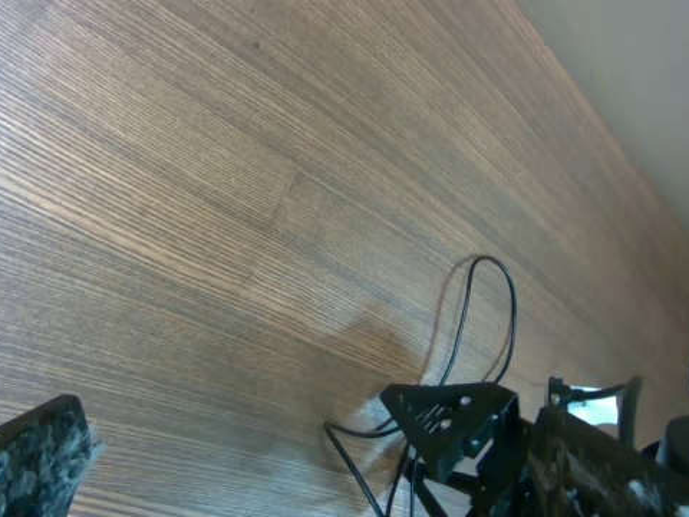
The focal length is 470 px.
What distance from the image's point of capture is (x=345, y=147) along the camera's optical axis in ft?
1.11

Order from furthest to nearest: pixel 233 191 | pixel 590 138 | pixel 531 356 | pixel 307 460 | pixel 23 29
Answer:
pixel 590 138, pixel 531 356, pixel 307 460, pixel 233 191, pixel 23 29

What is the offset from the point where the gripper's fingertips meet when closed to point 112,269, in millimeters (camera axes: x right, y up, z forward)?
(-118, 28, 148)

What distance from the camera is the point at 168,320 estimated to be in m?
0.26

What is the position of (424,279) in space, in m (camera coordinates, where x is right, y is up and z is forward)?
(0.065, -0.017, 0.390)

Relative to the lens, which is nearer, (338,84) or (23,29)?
(23,29)

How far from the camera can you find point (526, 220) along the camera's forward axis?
0.48m

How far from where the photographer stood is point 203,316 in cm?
27.5

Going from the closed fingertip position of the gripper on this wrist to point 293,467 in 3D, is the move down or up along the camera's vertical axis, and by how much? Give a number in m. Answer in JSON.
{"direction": "down", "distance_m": 0.109}

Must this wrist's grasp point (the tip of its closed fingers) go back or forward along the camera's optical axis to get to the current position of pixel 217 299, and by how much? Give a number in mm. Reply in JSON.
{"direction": "forward", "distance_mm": 186}

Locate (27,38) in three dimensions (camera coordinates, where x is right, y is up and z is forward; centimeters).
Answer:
(-15.6, 10.9, 21.8)

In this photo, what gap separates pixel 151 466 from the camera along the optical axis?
0.26 meters

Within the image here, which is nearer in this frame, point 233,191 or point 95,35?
point 95,35

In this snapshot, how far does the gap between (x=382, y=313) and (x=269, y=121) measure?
0.17 metres

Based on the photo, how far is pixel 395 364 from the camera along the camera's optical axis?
37.2cm

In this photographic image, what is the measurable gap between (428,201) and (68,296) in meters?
0.28

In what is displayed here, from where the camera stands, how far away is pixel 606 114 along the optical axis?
0.58 meters

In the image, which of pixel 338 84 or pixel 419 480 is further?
pixel 419 480

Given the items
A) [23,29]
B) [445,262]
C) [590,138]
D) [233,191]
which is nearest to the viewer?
[23,29]

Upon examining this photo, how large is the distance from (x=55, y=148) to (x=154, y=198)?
0.179 feet

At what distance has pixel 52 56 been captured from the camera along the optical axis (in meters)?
0.22

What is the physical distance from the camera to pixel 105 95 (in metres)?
0.24

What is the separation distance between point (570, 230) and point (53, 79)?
505 mm

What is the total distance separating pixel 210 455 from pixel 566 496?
0.24 meters

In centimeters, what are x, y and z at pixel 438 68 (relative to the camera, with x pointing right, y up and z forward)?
(7.9, 16.0, 39.7)

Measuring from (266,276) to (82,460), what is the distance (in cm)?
21.1

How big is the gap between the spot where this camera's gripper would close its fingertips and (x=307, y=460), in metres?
0.25
